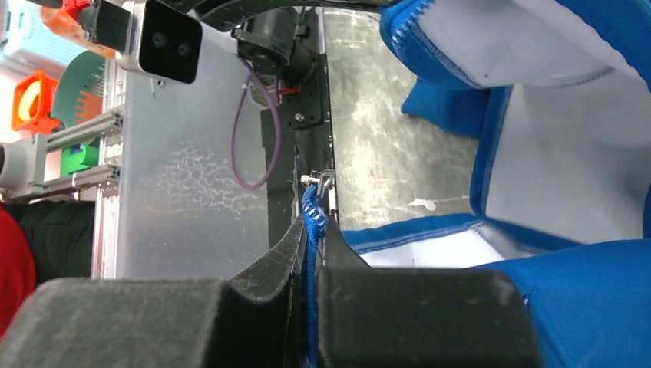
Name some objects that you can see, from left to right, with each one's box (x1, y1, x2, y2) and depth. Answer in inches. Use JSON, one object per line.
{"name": "light blue plastic basket", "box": [0, 0, 84, 79], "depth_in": 73.3}
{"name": "orange plastic container", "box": [12, 70, 60, 134], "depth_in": 74.0}
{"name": "green plastic basket", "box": [51, 51, 105, 128], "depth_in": 46.0}
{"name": "green plastic block", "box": [60, 144, 99, 177], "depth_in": 31.1}

